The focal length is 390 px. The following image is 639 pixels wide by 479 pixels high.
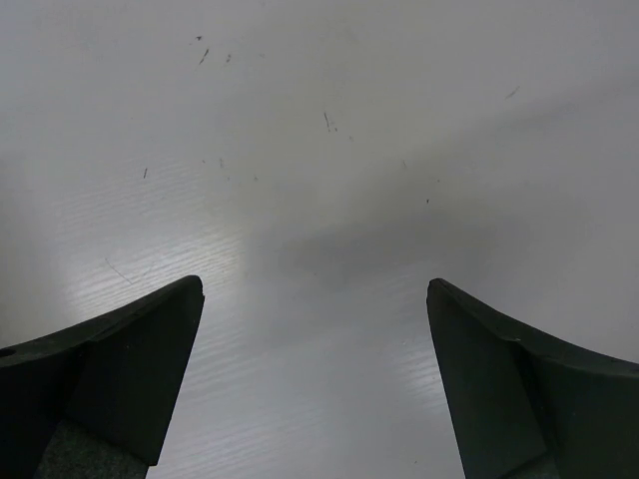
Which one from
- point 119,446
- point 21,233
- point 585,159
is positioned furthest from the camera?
point 585,159

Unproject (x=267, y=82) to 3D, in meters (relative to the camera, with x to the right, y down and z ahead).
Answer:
(-0.038, -0.096, 0.242)

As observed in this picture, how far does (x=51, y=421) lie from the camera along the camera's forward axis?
2.75 inches

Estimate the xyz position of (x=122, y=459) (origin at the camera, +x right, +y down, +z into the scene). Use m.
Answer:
(-0.050, 0.054, 0.094)

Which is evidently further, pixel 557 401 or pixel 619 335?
pixel 619 335

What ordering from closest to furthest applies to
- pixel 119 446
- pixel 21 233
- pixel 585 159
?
pixel 119 446 < pixel 21 233 < pixel 585 159

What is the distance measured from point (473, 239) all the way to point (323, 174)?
4.14 inches

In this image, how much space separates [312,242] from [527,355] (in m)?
0.176

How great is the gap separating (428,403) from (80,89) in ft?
0.957

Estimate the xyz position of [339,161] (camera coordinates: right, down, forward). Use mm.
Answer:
(7, -47, 246)

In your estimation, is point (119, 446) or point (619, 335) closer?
point (119, 446)

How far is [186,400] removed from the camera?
9.43 inches

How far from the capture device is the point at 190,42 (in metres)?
0.239

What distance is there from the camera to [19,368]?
64 millimetres

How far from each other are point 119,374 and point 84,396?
13mm

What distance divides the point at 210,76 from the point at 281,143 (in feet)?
0.196

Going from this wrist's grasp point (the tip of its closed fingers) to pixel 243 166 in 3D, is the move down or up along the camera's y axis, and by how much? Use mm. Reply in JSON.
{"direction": "up", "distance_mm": 63}

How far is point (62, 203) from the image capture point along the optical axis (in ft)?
0.768

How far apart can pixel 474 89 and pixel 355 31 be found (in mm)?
85

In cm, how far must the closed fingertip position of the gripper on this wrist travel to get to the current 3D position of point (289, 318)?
10.2

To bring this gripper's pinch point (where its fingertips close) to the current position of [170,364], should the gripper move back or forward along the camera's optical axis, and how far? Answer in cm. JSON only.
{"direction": "back", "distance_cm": 2.9}

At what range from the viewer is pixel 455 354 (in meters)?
0.117

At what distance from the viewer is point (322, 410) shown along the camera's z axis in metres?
0.246

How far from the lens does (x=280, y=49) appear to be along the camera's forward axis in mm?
243

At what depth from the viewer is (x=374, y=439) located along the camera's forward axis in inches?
9.77

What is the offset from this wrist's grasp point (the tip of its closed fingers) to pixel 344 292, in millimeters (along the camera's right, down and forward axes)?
(16, 16, 97)
